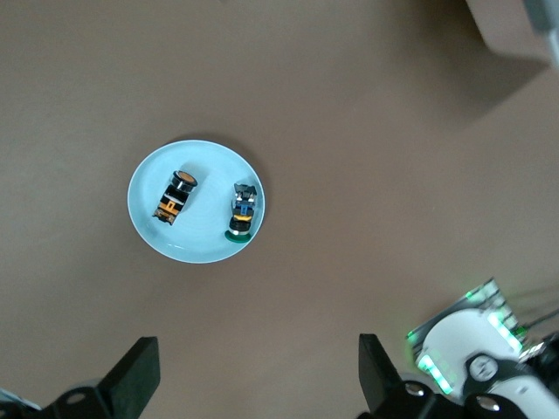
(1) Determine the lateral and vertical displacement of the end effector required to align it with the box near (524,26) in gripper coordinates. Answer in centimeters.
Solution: Right: 24.9 centimeters; up: 23.1 centimeters
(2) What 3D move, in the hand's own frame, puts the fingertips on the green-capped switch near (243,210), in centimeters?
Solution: Left: 4.3 centimeters; up: 3.9 centimeters; forward: 30.0 centimeters
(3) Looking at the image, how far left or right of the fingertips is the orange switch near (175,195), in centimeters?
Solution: Left: 12.8 centimeters
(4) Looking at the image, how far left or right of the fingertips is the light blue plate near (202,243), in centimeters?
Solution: Left: 11.1 centimeters
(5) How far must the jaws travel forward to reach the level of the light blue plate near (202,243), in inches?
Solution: 13.6 inches
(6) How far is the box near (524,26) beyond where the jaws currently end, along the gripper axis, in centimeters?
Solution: 18.9 centimeters
